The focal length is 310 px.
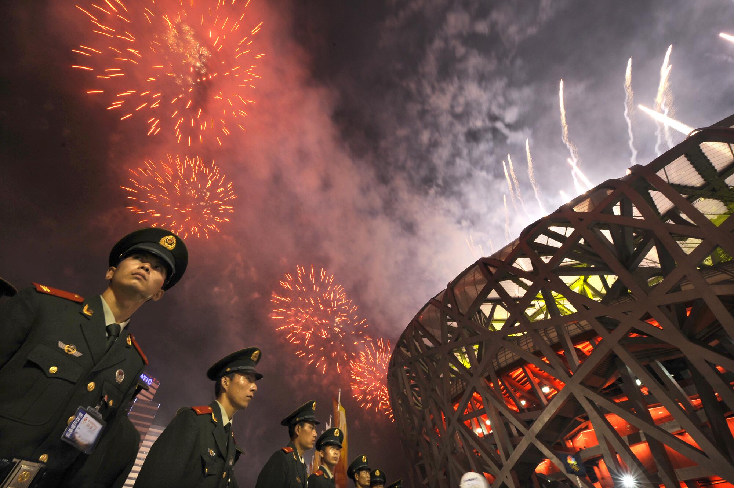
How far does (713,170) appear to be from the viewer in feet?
28.7

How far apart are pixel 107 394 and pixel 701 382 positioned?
11.7 meters

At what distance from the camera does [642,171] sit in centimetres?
861

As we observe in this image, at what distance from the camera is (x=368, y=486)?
24.3 feet

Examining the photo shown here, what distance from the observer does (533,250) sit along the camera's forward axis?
447 inches

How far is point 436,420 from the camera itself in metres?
15.0

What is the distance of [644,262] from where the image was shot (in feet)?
45.7

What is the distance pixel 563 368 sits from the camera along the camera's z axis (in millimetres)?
9688

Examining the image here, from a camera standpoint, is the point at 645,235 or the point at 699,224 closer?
the point at 699,224

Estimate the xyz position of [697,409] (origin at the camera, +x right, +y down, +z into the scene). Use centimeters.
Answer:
(1109, 557, 1049)

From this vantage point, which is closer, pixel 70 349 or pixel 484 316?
pixel 70 349

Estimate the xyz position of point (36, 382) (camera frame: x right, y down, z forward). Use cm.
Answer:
(-182, 76, 172)

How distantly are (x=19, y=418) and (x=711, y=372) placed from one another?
34.8ft

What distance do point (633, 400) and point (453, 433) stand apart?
23.8 ft

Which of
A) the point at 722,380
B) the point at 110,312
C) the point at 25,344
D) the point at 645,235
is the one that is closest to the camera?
the point at 25,344

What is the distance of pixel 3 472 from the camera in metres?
1.47

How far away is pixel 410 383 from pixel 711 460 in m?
14.7

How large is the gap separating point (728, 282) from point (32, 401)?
13170mm

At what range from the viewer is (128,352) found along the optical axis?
2314 mm

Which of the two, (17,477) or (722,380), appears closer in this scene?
(17,477)

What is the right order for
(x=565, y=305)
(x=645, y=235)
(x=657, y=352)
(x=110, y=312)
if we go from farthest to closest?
(x=565, y=305) > (x=657, y=352) > (x=645, y=235) > (x=110, y=312)

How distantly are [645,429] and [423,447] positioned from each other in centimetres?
1166

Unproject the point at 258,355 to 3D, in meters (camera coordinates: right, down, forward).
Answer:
(-1.42, 1.47, 4.09)
